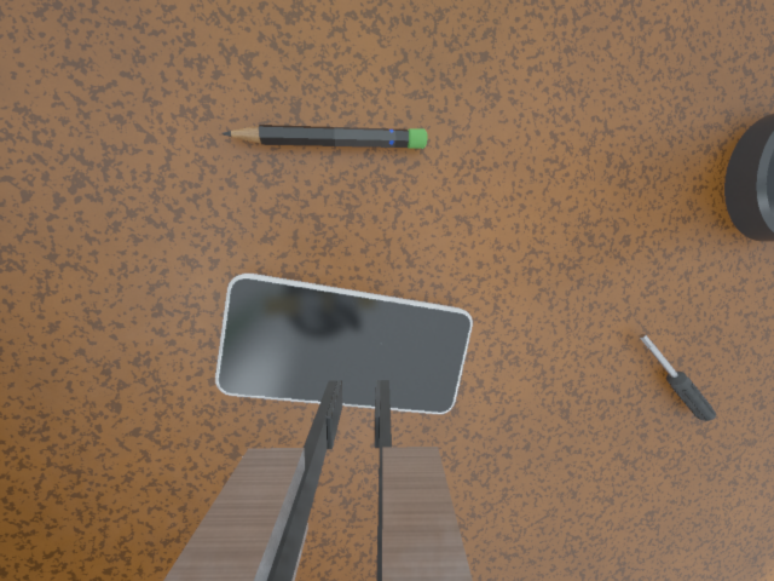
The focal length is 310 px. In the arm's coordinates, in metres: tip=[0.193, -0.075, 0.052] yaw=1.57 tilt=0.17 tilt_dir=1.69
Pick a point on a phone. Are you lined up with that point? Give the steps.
Phone: at (339, 341)
Going straight down, the gripper lands at: (350, 349)
Gap right in the picture ~ -0.007 m
Gap up in the picture ~ 0.005 m
Picture right, in the arm's axes = (cos(yaw), sin(yaw)) = (cos(1.57), sin(1.57)) = (0.001, 1.000)
Picture up, in the arm's axes = (-sin(yaw), cos(yaw)) = (-1.000, 0.001)
Move = gap right * picture right + gap up * picture up = -0.007 * (0.001, 1.000) + 0.005 * (-1.000, 0.001) = (-0.005, -0.007) m
New position = tip + move = (0.193, -0.075) + (-0.005, -0.007) = (0.188, -0.082) m
Distance to move = sqrt((-0.005)**2 + (-0.007)**2) = 0.009 m
Lined up (within 0.02 m)? 0.009 < 0.02, so yes
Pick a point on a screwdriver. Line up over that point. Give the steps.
Screwdriver: at (683, 386)
Going straight down, the gripper lands at: (350, 349)
Gap right in the picture ~ 0.237 m
Gap up in the picture ~ -0.042 m
Picture right, in the arm's axes = (cos(yaw), sin(yaw)) = (cos(1.57), sin(1.57)) = (0.001, 1.000)
Picture up, in the arm's axes = (-sin(yaw), cos(yaw)) = (-1.000, 0.001)
Move = gap right * picture right + gap up * picture up = 0.237 * (0.001, 1.000) + (-0.042) * (-1.000, 0.001) = (0.042, 0.237) m
New position = tip + move = (0.193, -0.075) + (0.042, 0.237) = (0.235, 0.162) m
Distance to move = sqrt(0.042**2 + 0.237**2) = 0.241 m
Lined up already (within 0.02 m)? 0.241 >= 0.02, so no
